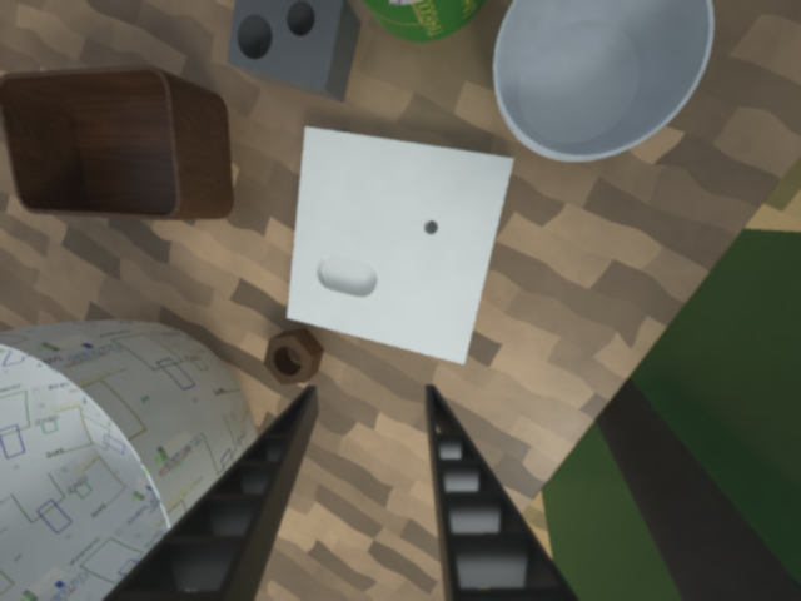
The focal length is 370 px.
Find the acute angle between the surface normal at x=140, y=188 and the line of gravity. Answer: Roughly 0 degrees.
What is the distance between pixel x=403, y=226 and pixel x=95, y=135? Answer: Roughly 273 mm.
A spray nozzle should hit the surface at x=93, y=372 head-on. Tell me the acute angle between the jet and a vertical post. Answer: Roughly 89 degrees.
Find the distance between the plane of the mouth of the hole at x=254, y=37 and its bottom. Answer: Roughly 23 mm.
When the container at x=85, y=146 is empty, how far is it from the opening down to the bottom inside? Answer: Roughly 49 mm.
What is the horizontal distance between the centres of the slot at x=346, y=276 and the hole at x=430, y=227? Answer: Roughly 69 mm.
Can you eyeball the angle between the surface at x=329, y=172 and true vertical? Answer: Roughly 90 degrees.
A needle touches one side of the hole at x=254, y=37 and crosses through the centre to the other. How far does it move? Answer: Roughly 24 mm.
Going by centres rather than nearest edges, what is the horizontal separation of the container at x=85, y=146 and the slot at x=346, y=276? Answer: Roughly 193 mm.
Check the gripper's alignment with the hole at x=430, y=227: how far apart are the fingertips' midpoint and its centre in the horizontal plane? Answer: Roughly 47 mm.
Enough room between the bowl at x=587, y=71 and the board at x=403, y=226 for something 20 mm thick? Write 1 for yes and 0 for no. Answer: 0
